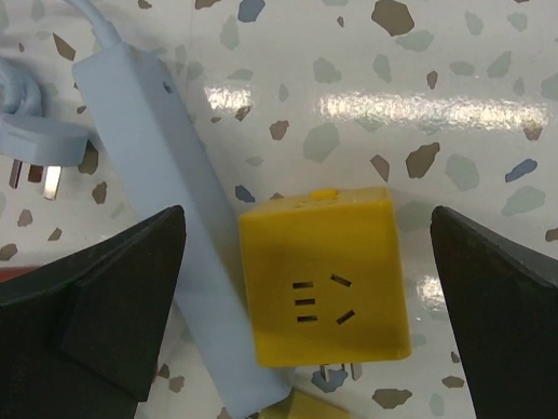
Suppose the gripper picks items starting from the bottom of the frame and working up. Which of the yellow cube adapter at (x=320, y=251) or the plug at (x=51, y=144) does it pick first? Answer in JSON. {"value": "the yellow cube adapter"}
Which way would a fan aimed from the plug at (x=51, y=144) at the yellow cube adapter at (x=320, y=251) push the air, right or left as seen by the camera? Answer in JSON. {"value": "right"}
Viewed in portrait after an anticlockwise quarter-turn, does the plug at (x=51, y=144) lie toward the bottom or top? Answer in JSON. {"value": "bottom"}
